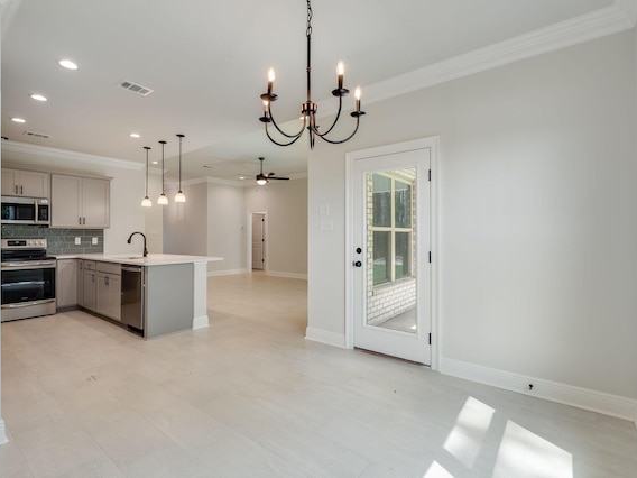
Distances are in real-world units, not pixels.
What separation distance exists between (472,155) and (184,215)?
943cm

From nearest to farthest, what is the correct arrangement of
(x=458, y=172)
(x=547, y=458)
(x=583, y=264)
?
1. (x=547, y=458)
2. (x=583, y=264)
3. (x=458, y=172)

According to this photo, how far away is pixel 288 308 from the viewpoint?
585cm

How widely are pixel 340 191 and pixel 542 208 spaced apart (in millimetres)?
1861

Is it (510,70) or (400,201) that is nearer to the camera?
(510,70)

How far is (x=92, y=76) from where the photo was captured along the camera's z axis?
310 centimetres

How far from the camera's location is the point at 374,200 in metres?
3.57

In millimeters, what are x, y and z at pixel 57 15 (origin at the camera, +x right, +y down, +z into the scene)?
(-1773, -1520, 2250)

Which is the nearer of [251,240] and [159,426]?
[159,426]

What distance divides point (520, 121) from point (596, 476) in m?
2.33

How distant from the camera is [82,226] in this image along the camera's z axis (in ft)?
18.4

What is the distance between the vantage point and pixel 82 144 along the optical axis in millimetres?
5282

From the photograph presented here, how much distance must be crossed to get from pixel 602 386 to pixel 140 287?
14.5 ft

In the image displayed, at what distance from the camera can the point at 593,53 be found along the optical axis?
8.10 feet

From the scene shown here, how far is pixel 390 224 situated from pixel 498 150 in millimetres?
1135

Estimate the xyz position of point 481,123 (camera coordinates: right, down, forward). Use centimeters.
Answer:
(136, -96, 289)

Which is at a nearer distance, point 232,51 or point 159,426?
point 159,426

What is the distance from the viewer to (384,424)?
2.24 m

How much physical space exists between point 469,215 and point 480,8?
1501mm

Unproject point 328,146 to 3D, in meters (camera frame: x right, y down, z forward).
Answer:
(0.10, -1.05, 3.87)

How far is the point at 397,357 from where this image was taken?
3.40 meters

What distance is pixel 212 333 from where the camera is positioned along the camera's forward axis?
4257mm

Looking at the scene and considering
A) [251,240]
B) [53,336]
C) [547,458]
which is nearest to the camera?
[547,458]
